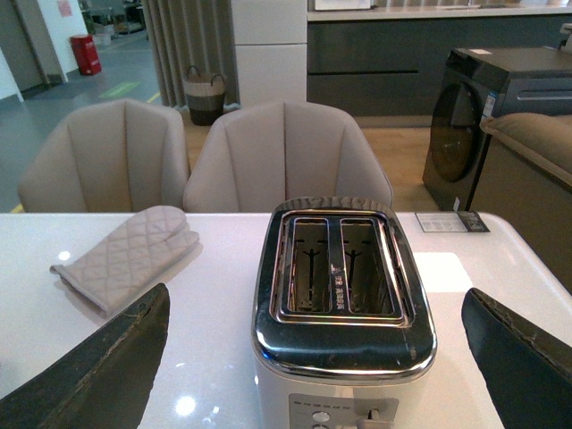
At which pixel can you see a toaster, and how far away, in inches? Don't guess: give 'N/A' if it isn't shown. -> <344, 305>, 12.1 inches
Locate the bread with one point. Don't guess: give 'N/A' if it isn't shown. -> N/A
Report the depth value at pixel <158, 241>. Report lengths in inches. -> Maybe 26.2 inches.
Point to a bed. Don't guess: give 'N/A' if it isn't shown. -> N/A
